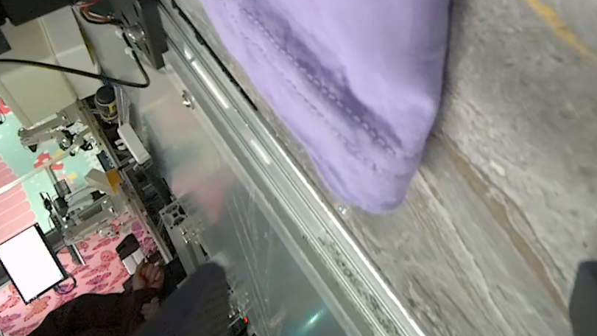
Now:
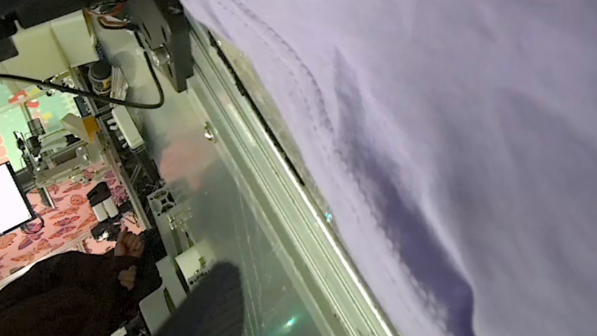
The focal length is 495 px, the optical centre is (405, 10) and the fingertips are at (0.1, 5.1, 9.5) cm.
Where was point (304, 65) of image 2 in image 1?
out of view
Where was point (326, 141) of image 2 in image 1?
[233, 9]
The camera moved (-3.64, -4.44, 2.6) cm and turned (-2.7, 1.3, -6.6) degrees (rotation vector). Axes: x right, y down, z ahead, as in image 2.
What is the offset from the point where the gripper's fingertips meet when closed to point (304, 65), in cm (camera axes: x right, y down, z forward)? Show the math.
In image 1: out of view, so can't triangulate
Depth ~ 13.0 cm
Right of the camera ~ -2.6 cm
Down from the camera ~ 1.3 cm
Offset = (right, down, depth) - fingertips = (-2.6, 1.3, 13.0) - (0.1, 5.1, 9.5) = (-2.7, -3.8, 3.5) cm
Between the fingers? no
